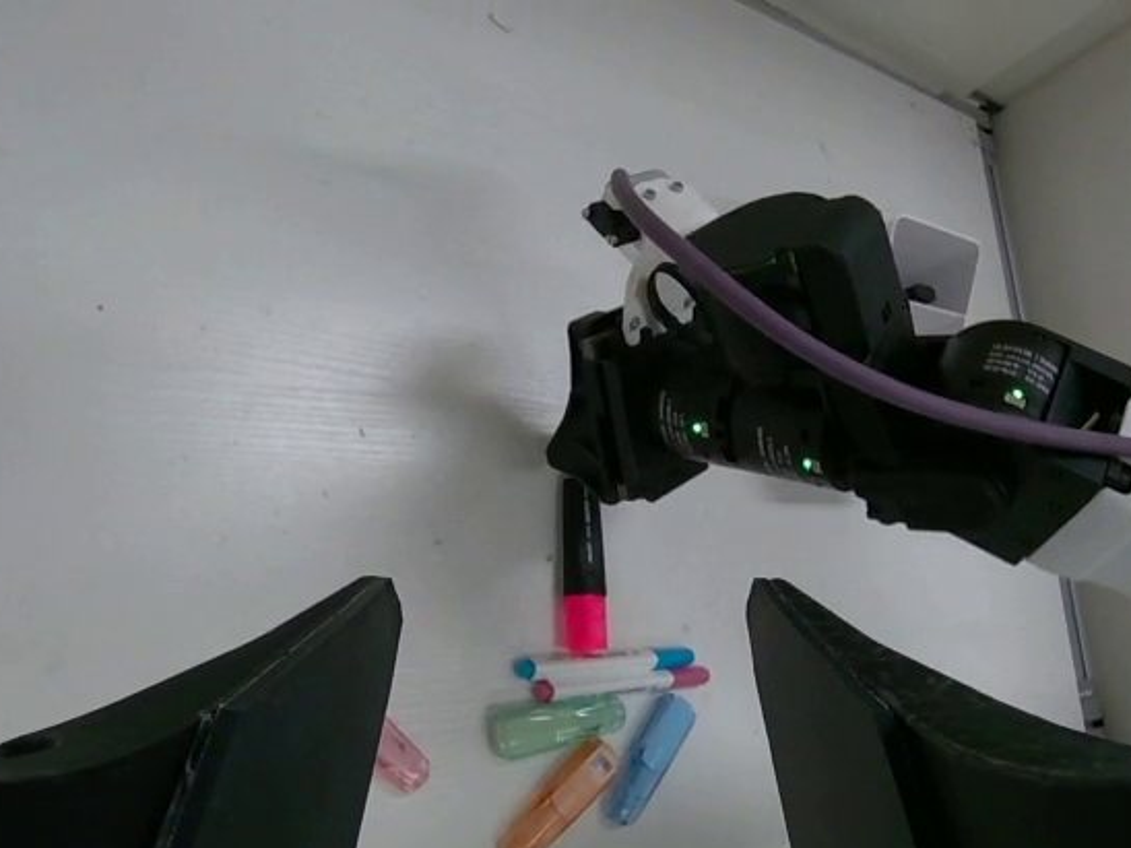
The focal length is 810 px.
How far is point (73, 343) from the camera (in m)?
0.374
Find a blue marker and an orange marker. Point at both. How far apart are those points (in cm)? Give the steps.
Blue marker: at (659, 743), depth ≈ 48.8 cm
Orange marker: at (585, 774), depth ≈ 45.7 cm
Difference in the image plane ≈ 4.5 cm
Depth difference = 48.8 − 45.7 = 3.1 cm
Straight-line distance = √(difference in the image plane² + depth difference²) = √(4.5² + 3.1²) = 5.5 cm
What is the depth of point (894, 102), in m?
0.792
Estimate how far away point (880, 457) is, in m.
0.304
